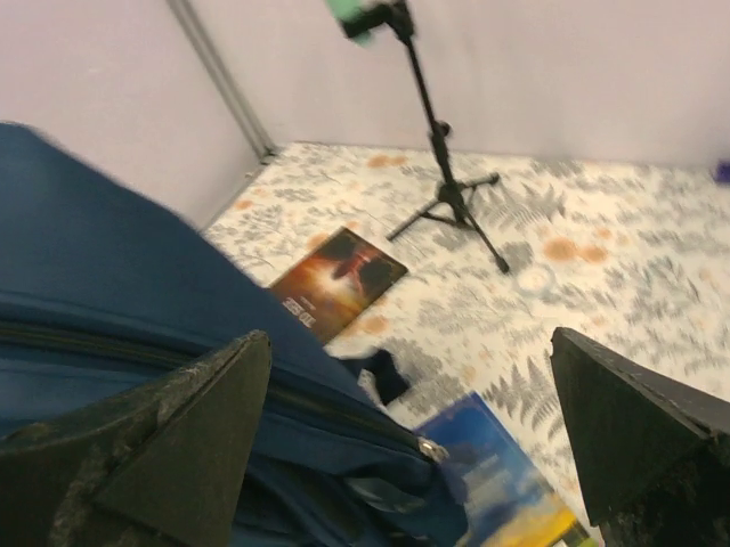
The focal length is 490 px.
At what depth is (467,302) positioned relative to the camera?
0.596 metres

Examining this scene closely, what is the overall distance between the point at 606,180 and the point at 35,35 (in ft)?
2.689

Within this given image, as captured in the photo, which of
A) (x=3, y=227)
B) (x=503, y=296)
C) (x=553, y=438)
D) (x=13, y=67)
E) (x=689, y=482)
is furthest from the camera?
(x=13, y=67)

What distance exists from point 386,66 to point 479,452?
580 mm

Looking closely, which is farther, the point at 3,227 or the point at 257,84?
the point at 257,84

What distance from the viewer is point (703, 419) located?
0.238ft

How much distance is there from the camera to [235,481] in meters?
0.123

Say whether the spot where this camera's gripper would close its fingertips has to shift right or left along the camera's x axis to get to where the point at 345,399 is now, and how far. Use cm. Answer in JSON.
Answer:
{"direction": "left", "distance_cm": 2.2}

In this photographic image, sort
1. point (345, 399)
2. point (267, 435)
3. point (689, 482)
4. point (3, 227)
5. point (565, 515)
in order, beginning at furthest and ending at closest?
point (565, 515), point (345, 399), point (267, 435), point (3, 227), point (689, 482)

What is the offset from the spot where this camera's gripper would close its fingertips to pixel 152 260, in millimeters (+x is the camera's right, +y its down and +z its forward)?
(-81, -24, 16)

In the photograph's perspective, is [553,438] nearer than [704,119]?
Yes

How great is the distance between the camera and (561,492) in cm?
41.7

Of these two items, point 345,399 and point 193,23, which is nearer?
point 345,399

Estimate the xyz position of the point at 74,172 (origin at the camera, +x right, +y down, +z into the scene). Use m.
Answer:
(-0.087, -0.030, 0.156)

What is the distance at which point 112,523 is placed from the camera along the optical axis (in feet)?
0.247

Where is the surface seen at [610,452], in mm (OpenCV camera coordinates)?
(52, 38, 99)

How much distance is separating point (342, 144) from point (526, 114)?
37.7cm

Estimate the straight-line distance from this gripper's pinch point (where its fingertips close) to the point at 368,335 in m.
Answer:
0.468

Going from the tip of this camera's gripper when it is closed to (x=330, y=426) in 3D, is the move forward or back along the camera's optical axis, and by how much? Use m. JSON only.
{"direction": "forward", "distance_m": 0.054}

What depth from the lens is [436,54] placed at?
695mm

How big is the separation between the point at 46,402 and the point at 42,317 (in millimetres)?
24

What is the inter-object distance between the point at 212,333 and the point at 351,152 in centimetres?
79.3

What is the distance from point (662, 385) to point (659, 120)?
0.637 m

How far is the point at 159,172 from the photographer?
91.3 centimetres

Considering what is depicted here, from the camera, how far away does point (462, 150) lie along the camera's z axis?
0.809 metres

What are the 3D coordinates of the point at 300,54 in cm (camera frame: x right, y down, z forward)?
(-10.5, -36.4, 83.3)

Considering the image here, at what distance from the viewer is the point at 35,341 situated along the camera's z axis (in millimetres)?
144
